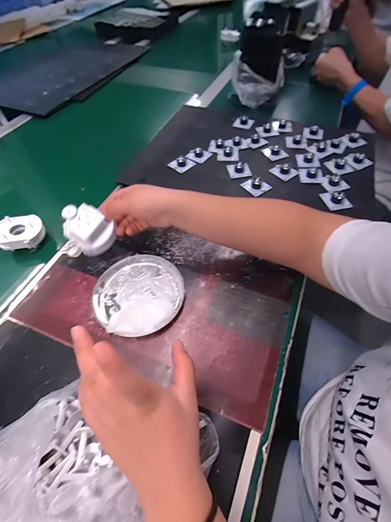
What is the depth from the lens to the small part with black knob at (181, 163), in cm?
54.7
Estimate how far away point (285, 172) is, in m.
0.513
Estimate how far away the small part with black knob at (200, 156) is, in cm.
56.3
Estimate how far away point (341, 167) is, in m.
0.527
